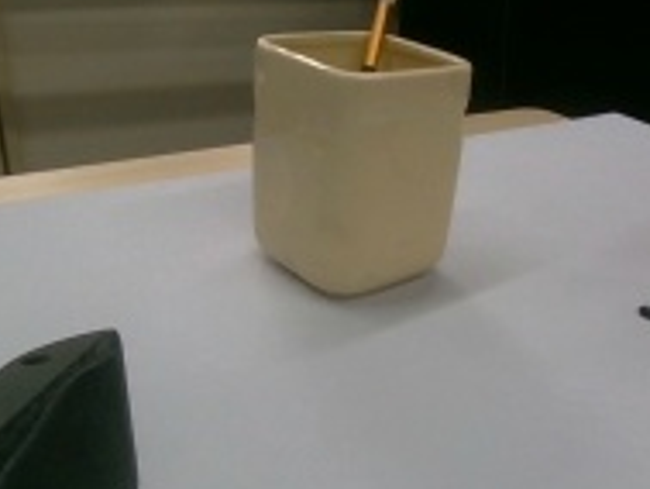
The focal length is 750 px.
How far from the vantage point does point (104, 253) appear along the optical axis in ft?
1.29

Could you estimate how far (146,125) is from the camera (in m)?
1.64

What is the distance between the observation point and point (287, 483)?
0.813ft

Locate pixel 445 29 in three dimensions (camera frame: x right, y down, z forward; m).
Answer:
(0.244, -0.426, 1.507)

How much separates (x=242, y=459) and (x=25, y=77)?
138.1 cm

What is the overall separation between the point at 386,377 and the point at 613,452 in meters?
0.10

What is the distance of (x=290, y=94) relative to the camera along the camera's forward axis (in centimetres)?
33.7

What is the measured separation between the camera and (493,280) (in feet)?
1.28

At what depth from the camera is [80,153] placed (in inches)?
62.50

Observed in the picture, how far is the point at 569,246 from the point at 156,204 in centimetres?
24.7

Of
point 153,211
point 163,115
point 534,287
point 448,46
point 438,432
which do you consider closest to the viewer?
point 438,432

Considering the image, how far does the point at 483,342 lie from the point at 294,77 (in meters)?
0.14

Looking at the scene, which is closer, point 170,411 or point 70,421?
point 70,421

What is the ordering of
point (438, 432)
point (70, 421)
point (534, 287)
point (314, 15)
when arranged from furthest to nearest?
point (314, 15)
point (534, 287)
point (438, 432)
point (70, 421)

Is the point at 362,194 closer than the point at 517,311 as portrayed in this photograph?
Yes

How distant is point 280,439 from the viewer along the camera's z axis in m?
0.27

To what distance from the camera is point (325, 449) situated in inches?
10.40

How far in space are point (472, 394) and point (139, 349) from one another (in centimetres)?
14.0

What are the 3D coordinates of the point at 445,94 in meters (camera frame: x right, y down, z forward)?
(0.055, -0.067, 0.339)

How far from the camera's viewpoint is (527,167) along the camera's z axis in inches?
22.18

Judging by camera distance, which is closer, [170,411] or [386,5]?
[170,411]

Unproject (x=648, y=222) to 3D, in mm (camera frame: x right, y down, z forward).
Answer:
(215, -15, 479)

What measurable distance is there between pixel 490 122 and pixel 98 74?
3.399ft
